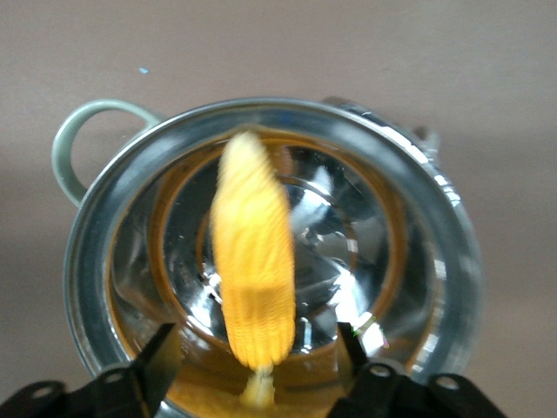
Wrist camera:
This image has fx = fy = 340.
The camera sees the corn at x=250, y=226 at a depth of 7 in.
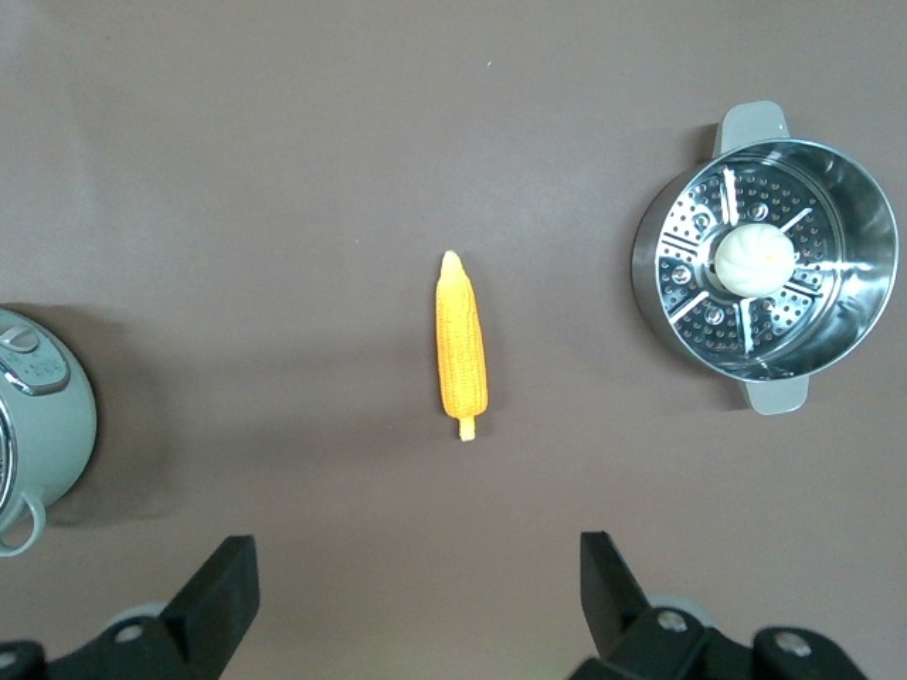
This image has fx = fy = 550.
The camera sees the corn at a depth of 23 in.
